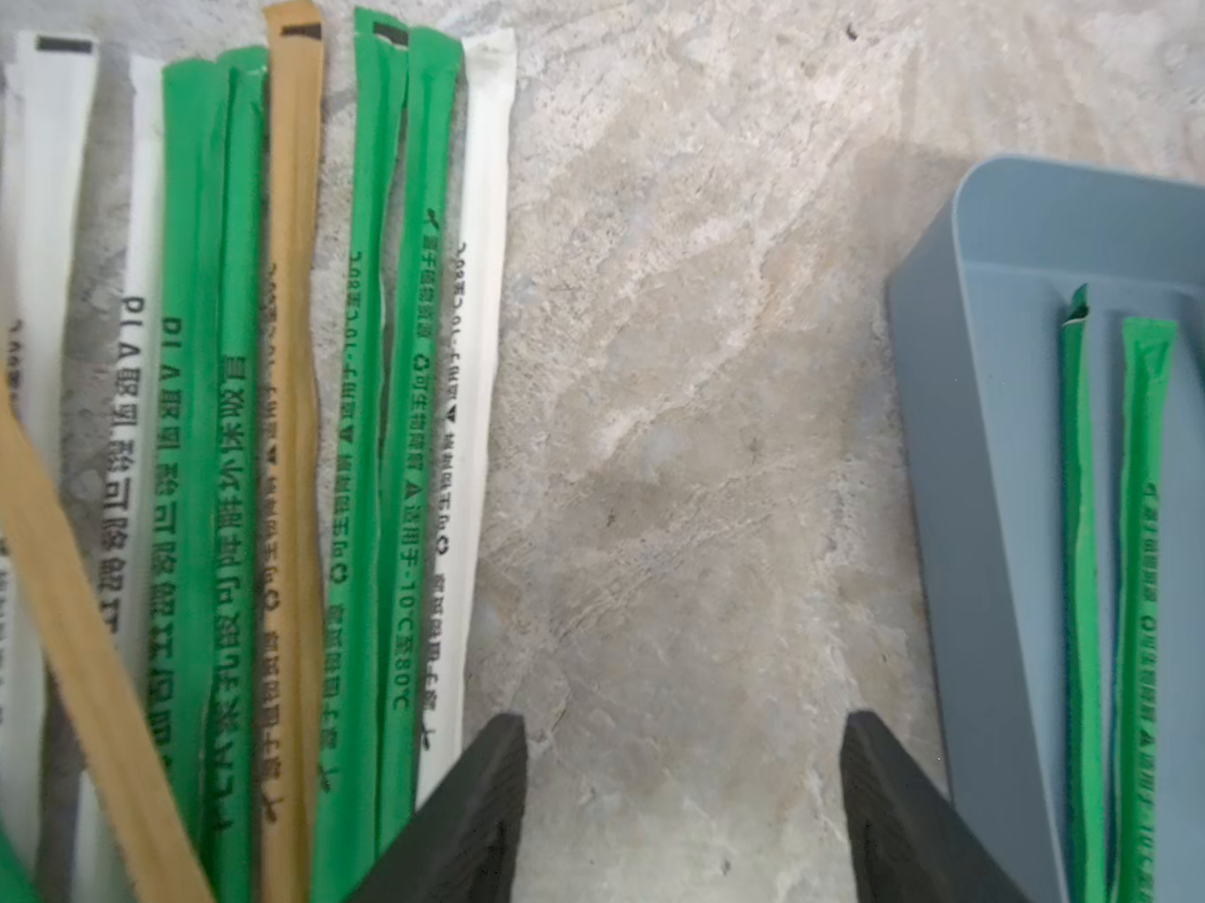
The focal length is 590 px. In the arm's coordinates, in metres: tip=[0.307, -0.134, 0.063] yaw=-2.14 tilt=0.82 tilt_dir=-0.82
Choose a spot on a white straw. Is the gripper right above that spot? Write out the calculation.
White straw: at (491, 52)
Spot straight below the gripper: (637, 689)
Offset right in the image ≈ -0.048 m
Offset up in the image ≈ 0.163 m
Image right, in the arm's axes = (cos(yaw), sin(yaw)) = (cos(-2.14), sin(-2.14)) = (-0.539, -0.842)
Image up, in the arm's axes = (-sin(yaw), cos(yaw)) = (0.842, -0.539)
Move = offset right × image right + offset up × image up = -0.048 × (-0.539, -0.842) + 0.163 × (0.842, -0.539) = (0.163, -0.047) m
Goal = tip + move = (0.307, -0.134) + (0.163, -0.047) = (0.470, -0.181) m
Length of the move = √(0.163² + (-0.047)²) = 0.170 m
Lined up (within 0.02 m)? 0.170 ≥ 0.02, so no
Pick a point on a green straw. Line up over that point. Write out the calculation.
Green straw: at (438, 52)
Spot straight below the gripper: (637, 689)
Offset right in the image ≈ -0.062 m
Offset up in the image ≈ 0.158 m
Image right, in the arm's axes = (cos(yaw), sin(yaw)) = (cos(-2.14), sin(-2.14)) = (-0.539, -0.842)
Image up, in the arm's axes = (-sin(yaw), cos(yaw)) = (0.842, -0.539)
Move = offset right × image right + offset up × image up = -0.062 × (-0.539, -0.842) + 0.158 × (0.842, -0.539) = (0.166, -0.033) m
Goal = tip + move = (0.307, -0.134) + (0.166, -0.033) = (0.473, -0.167) m
Length of the move = √(0.166² + (-0.033)²) = 0.169 m
Lined up already (within 0.02 m)? 0.169 ≥ 0.02, so no
